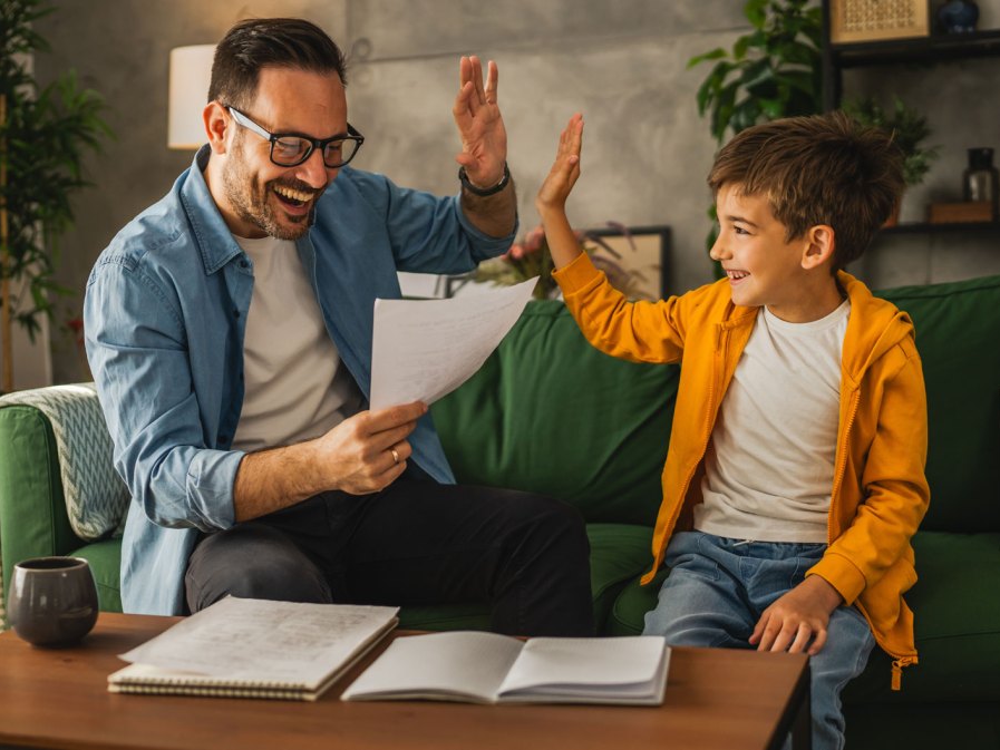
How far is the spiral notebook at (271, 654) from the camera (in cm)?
117.4
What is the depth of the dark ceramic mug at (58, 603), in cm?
127.1
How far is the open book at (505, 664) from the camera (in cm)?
110.4
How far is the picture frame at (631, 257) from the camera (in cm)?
369.1
